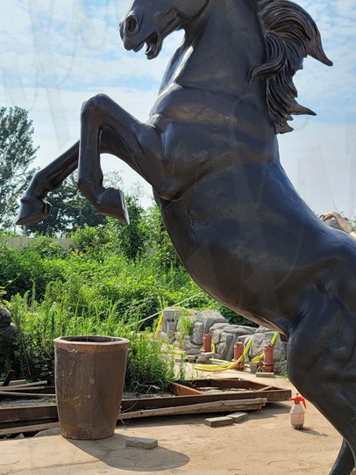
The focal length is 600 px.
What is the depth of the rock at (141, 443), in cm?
542.2
